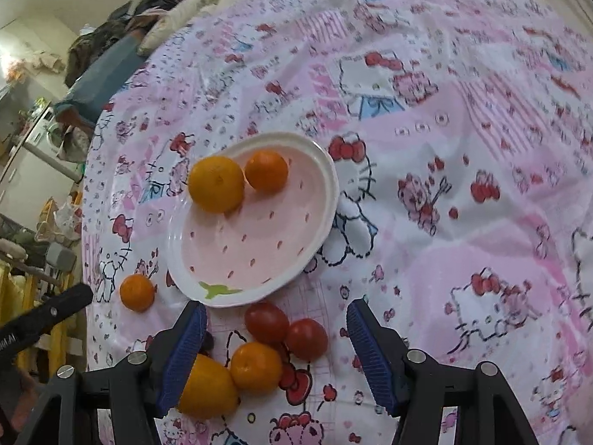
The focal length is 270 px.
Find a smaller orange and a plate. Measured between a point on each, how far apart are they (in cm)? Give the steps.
Smaller orange: at (137, 291), depth ≈ 27.5 cm
Plate: at (223, 260), depth ≈ 27.2 cm
Difference in the image plane ≈ 11.3 cm
Depth difference = 27.5 - 27.2 = 0.3 cm
Distance = √(difference in the image plane² + depth difference²) = √(11.3² + 0.3²) = 11.3 cm
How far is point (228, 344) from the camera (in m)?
0.23
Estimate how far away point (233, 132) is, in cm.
33.6
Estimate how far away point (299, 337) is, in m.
0.18
